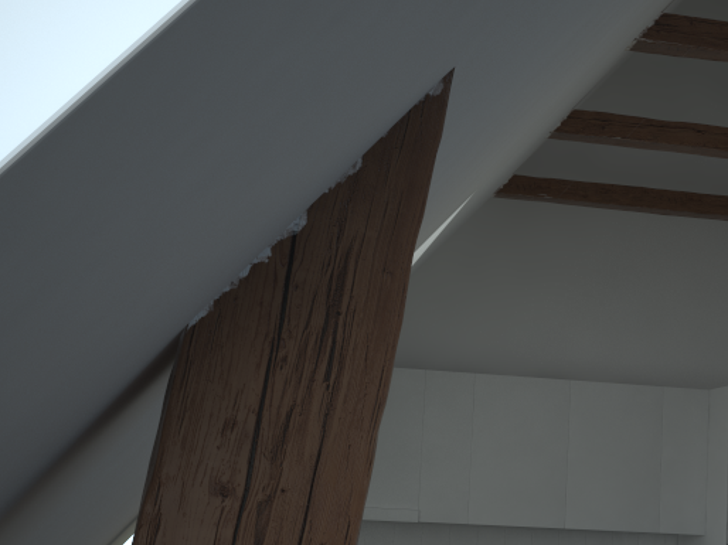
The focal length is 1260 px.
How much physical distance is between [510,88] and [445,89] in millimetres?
687

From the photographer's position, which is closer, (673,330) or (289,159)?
(289,159)

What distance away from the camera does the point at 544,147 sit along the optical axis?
327 inches

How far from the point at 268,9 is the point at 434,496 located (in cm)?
710

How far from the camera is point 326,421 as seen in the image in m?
0.88

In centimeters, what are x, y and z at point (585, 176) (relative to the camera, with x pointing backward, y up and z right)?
(-832, 64, 147)

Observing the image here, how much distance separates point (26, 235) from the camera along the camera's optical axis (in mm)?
399

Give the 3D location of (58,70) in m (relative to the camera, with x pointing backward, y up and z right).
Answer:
(-0.34, 0.05, -0.08)

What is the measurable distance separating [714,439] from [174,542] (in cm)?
709

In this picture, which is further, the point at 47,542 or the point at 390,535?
the point at 390,535

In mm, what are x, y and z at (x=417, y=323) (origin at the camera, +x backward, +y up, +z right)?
(-8009, -326, 340)

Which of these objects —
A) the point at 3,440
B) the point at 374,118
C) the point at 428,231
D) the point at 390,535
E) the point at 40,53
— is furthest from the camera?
the point at 390,535

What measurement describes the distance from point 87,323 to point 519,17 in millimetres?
556

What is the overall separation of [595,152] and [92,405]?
7.77 metres

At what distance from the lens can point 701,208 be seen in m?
7.90

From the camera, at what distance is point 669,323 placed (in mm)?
8208

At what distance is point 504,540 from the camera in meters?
7.82

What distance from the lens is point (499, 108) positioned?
1734mm

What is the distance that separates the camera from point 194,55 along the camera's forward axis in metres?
0.39

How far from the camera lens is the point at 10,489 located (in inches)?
32.5

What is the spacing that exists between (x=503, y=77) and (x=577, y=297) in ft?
22.7

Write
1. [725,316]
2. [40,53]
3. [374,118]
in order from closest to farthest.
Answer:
[40,53], [374,118], [725,316]

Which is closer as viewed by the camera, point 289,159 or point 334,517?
point 289,159
